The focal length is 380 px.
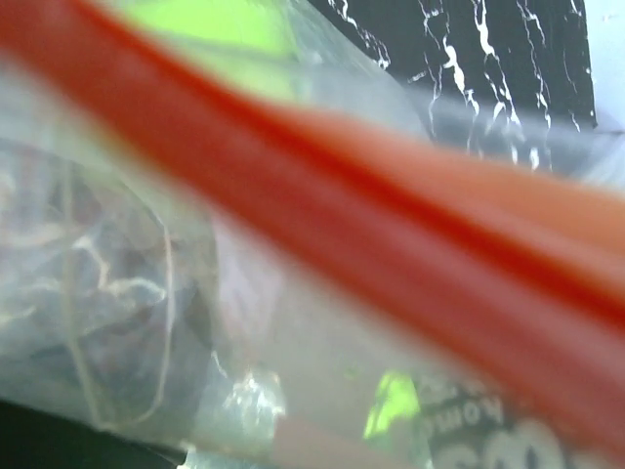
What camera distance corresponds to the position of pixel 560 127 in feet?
1.041

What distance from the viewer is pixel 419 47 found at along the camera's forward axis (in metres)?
0.225

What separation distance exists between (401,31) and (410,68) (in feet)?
0.068

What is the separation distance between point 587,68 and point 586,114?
0.038 meters

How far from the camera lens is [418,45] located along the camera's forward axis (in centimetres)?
22.4

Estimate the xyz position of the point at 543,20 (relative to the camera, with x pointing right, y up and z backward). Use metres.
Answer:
(0.169, 0.160, -0.277)

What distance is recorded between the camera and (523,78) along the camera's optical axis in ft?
0.918

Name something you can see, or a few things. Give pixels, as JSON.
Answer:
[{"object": "blurred strip", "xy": [342, 265]}]

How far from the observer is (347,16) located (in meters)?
0.196

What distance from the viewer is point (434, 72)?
23.5cm

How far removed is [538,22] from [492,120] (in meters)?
0.081

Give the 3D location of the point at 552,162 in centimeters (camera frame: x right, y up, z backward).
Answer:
(20.4, 6.5, -32.2)

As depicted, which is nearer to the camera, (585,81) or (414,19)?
(414,19)

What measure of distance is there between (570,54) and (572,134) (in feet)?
0.217

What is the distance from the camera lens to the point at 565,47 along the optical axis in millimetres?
298

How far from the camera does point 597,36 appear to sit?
12.62 inches
